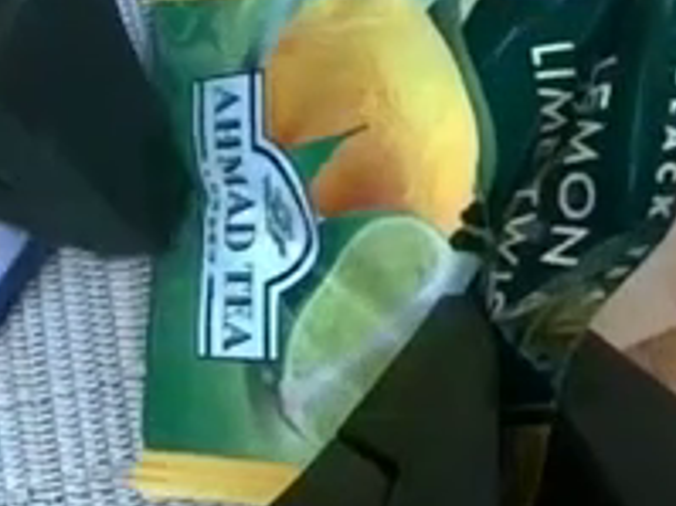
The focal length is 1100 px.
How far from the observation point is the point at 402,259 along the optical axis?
0.115 metres

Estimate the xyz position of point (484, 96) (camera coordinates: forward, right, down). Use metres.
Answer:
(0.111, 0.015, -0.016)

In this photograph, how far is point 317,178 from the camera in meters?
0.122

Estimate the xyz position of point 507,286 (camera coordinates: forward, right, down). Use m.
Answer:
(0.107, 0.017, 0.003)

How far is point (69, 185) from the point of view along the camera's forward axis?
0.124m

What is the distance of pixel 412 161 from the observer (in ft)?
0.378

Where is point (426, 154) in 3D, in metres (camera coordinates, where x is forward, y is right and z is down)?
(0.114, 0.009, -0.010)

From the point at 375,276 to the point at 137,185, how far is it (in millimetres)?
30

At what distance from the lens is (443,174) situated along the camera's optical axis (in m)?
0.113

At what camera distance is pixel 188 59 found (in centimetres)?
13.3

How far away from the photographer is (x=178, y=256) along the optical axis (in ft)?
0.434

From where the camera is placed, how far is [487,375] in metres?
0.087

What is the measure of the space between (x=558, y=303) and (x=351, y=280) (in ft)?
0.080

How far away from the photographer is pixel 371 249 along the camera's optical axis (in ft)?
0.386

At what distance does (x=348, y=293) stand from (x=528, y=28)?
3.4 centimetres
